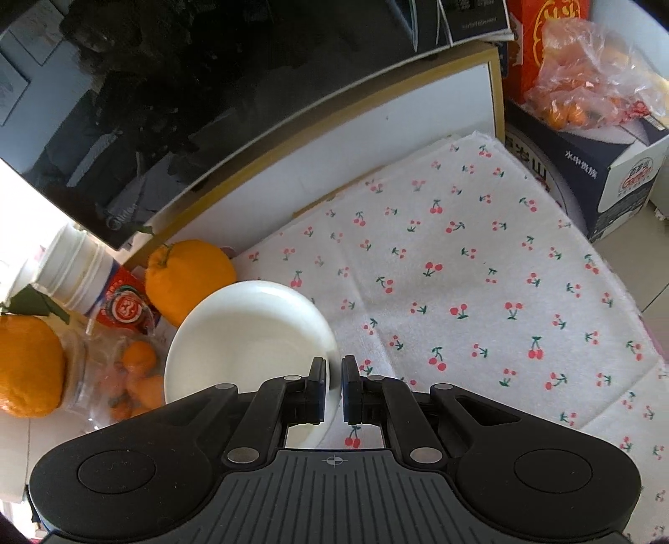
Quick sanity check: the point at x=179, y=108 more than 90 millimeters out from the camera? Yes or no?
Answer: Yes
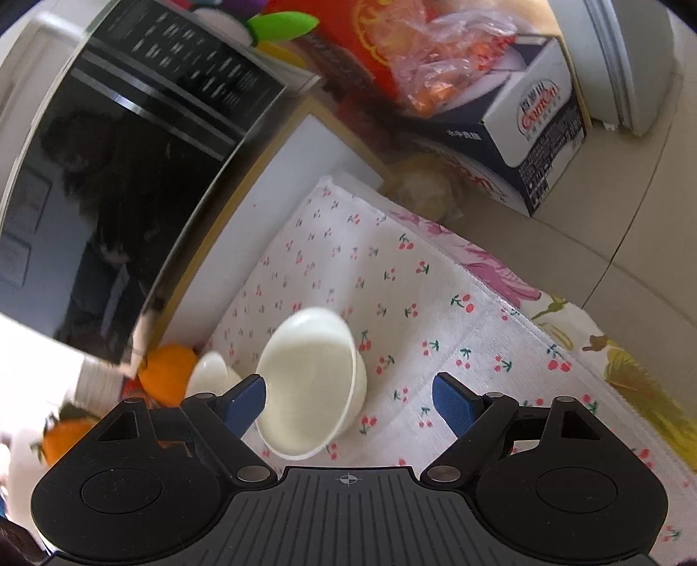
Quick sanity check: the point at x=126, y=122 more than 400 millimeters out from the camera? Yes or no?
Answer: No
